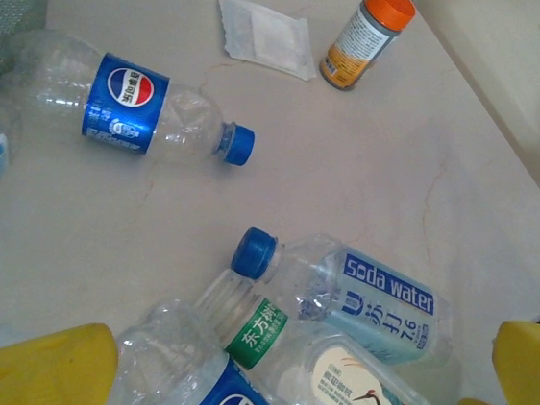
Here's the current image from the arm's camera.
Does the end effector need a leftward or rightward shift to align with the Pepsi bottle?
left
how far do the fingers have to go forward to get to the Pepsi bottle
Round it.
7 inches
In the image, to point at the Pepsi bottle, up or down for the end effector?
up
